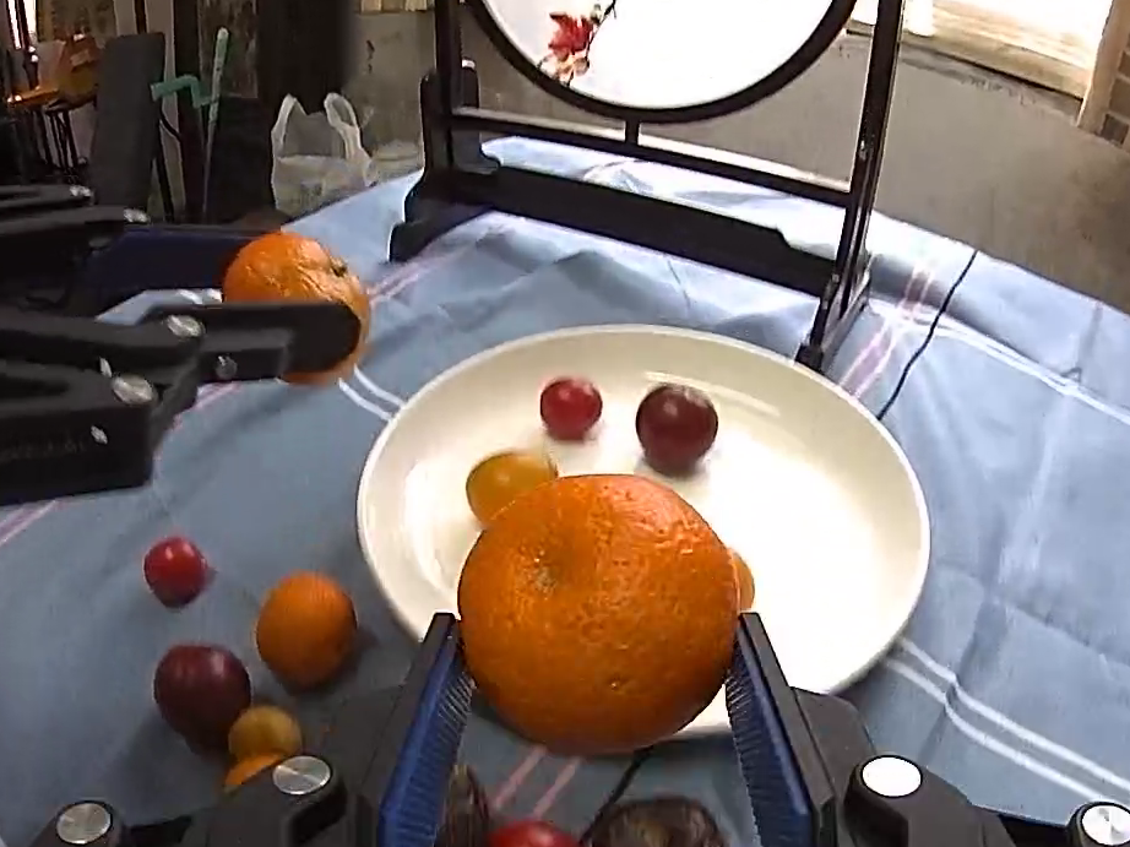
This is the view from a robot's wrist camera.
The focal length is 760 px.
To drag the small red fruit at pixel 570,401 away from the tomato at pixel 175,568, should I pull it rightward in the picture?

yes

Which word wrongly describes where the tomato at pixel 175,568 is relative to the bigger orange at pixel 597,595, left or right?

right

If the camera moved only as far as the small red fruit at pixel 570,401 is away, would it still fall short of the bigger orange at pixel 597,595?

no

